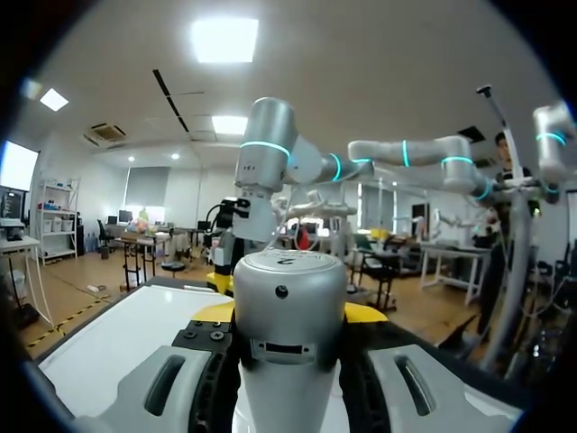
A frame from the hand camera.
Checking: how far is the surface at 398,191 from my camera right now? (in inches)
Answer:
186.2 inches.
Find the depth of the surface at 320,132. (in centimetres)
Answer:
310.9 centimetres.
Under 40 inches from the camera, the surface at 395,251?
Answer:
No.
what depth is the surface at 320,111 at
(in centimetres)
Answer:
244.9 centimetres.
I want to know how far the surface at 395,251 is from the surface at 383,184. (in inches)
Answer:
122.2 inches.
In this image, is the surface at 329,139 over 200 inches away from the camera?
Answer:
No.
